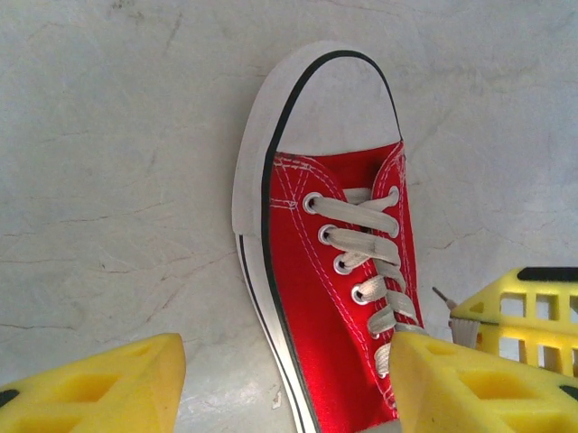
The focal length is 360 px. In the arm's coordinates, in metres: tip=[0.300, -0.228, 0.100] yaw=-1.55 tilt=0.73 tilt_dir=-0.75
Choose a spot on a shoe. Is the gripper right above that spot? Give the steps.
Shoe: at (321, 225)
Spot straight below the gripper: (190, 301)
Gap right in the image ≈ 0.047 m
Gap up in the image ≈ 0.035 m
Image right, in the arm's axes = (cos(yaw), sin(yaw)) = (cos(-1.55), sin(-1.55)) = (0.021, -1.000)
Image up, in the arm's axes = (-sin(yaw), cos(yaw)) = (1.000, 0.021)
Move = gap right · image right + gap up · image up = 0.047 · (0.021, -1.000) + 0.035 · (1.000, 0.021) = (0.036, -0.046) m
Goal = tip + move = (0.300, -0.228) + (0.036, -0.046) = (0.336, -0.274) m
Length of the move = √(0.036² + (-0.046)²) = 0.058 m
Lined up (within 0.02 m)? 0.058 ≥ 0.02, so no
